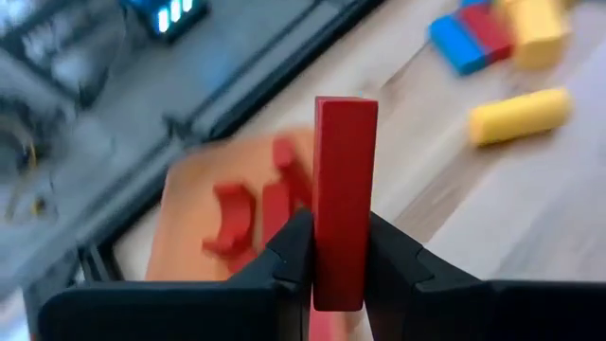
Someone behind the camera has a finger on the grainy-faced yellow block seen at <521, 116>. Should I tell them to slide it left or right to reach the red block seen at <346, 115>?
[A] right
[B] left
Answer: B
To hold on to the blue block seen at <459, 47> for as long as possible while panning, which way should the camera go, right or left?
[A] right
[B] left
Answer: A
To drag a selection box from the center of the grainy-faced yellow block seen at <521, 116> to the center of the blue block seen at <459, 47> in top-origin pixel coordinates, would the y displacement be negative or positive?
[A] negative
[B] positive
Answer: A
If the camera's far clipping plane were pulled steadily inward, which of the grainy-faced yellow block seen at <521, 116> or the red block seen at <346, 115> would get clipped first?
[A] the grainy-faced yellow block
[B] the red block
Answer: A
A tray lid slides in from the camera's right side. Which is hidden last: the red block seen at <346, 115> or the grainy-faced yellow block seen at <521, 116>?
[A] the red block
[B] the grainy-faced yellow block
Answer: A
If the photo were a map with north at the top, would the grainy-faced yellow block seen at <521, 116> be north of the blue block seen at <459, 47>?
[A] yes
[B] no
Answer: B
